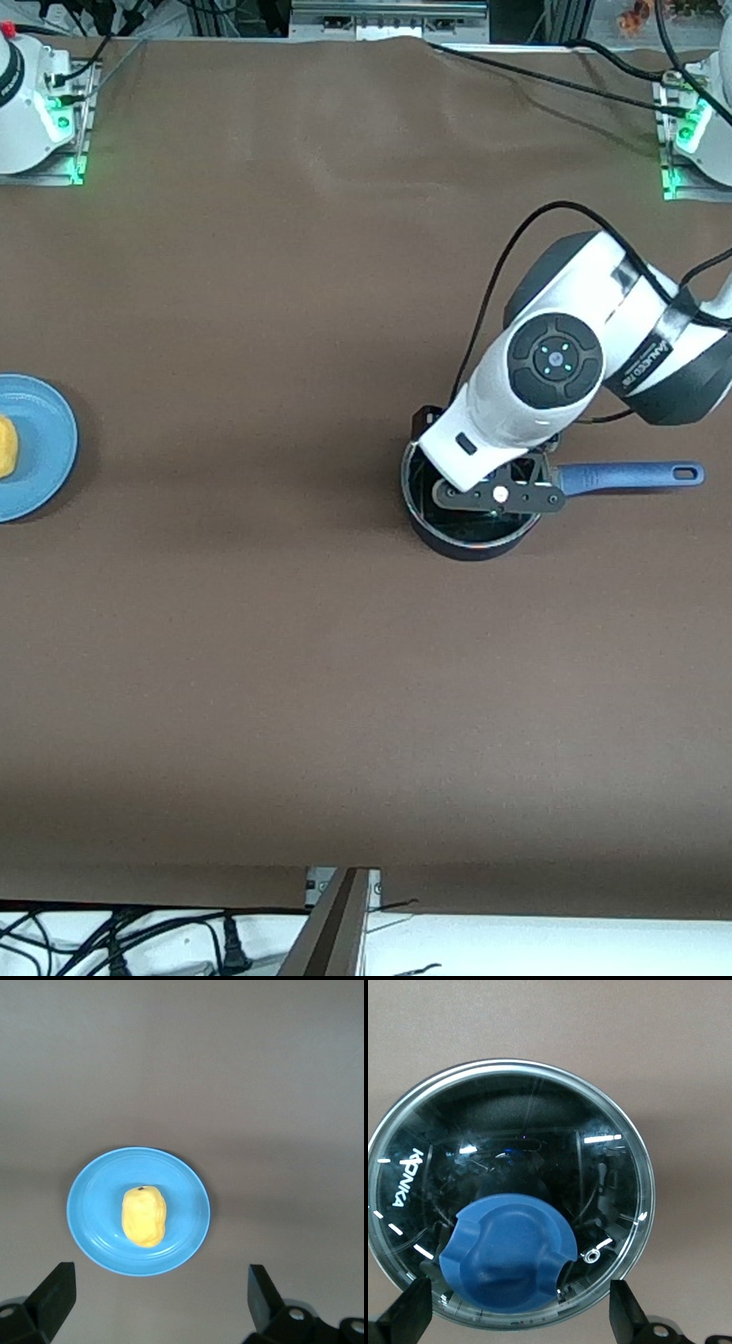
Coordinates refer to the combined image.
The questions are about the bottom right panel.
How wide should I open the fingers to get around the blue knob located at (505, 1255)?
5.5 cm
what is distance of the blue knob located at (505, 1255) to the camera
13.8 cm
